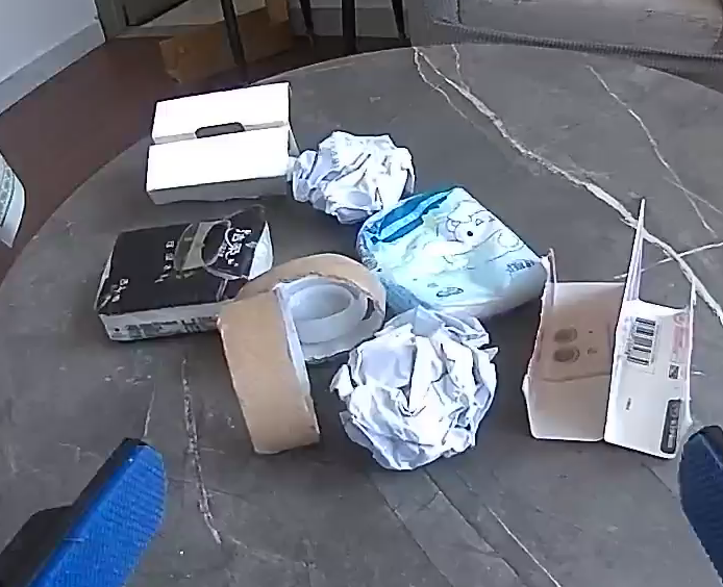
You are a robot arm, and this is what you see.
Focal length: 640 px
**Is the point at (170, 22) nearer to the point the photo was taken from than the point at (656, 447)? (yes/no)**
no

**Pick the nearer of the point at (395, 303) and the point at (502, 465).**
point at (502, 465)

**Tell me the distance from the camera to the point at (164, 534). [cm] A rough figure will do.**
20

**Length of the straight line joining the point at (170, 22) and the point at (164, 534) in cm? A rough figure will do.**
250

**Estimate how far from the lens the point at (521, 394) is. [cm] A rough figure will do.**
23

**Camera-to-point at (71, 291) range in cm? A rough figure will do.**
30

